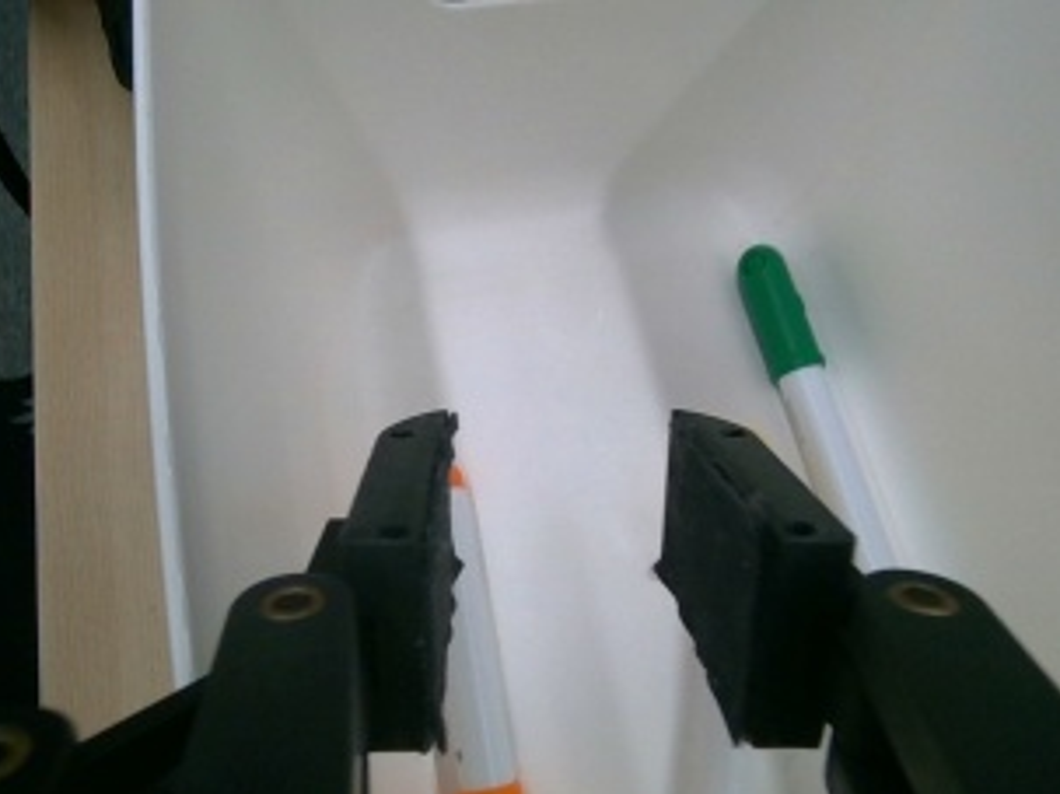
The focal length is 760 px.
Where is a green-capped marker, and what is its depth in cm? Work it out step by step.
Pixel: (785, 330)
Endpoints: (752, 250), (796, 368)
Size in pixels = sqrt((796 - 752)^2 + (368 - 250)^2) = 126 px
Physical size: about 4.2 cm
Distance from the camera = focal length * physical size / size in pixels = 760 * 4.2 / 126 = 25.3 cm
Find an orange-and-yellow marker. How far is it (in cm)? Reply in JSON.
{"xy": [477, 613], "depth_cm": 21.9}
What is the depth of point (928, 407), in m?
0.22
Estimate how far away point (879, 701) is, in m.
0.06
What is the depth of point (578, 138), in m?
0.24
